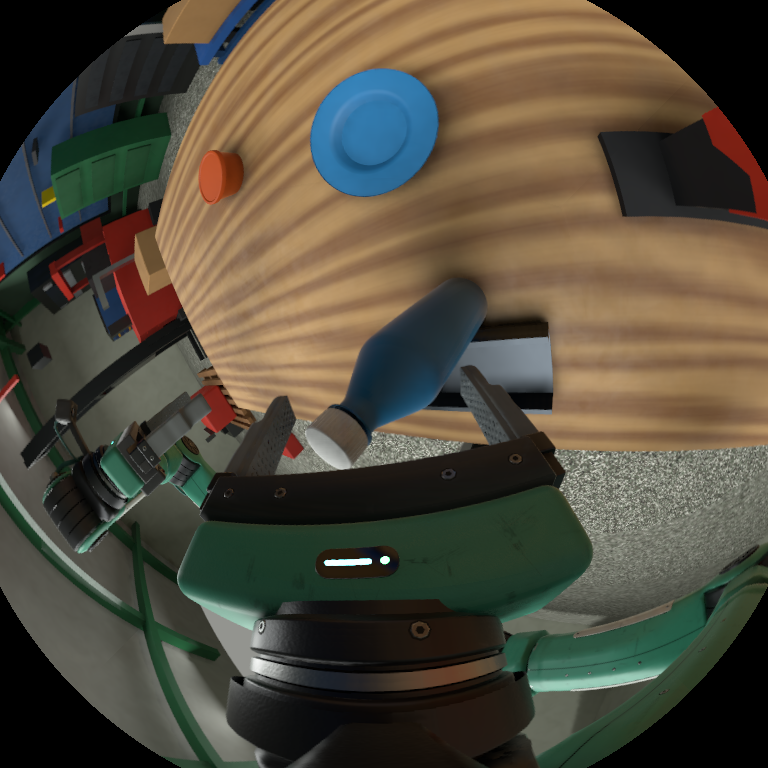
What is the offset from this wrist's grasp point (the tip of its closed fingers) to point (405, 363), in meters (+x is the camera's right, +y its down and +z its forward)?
(0.018, -0.018, -0.019)

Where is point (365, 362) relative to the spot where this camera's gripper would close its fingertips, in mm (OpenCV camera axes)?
(-4, -19, -14)

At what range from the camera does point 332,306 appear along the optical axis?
37.7cm

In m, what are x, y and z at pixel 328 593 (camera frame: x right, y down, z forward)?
(-0.012, 0.044, 0.042)

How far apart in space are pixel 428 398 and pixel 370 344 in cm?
4.9

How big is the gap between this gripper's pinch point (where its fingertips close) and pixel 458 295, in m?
0.118

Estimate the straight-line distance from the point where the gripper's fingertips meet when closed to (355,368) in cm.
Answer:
2.1

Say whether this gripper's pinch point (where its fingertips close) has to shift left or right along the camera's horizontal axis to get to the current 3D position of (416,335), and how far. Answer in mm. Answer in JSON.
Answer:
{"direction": "right", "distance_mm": 26}

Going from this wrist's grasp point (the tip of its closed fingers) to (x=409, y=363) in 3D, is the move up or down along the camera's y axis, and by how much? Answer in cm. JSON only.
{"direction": "up", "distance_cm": 1.8}

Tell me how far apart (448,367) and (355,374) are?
0.204 feet

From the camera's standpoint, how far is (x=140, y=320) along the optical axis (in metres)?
2.010

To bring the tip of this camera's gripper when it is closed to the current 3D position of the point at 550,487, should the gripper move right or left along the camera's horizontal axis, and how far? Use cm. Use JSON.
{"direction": "right", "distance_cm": 5.0}

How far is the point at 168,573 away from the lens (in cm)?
340.1

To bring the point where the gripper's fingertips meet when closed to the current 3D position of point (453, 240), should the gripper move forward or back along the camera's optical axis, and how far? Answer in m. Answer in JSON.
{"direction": "forward", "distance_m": 0.068}

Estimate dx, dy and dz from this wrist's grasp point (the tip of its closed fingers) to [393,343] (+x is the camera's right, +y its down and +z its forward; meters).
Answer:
(0.012, -0.030, -0.014)

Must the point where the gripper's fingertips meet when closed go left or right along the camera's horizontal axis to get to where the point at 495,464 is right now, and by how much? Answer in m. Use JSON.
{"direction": "right", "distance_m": 0.038}

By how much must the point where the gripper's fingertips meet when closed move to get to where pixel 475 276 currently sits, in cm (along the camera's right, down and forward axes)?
(10.1, -11.8, 7.9)

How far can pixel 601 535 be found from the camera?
4.465 feet

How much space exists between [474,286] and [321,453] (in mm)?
210

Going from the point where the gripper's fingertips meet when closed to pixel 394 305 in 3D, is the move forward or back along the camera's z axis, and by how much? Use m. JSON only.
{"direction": "forward", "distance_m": 0.155}
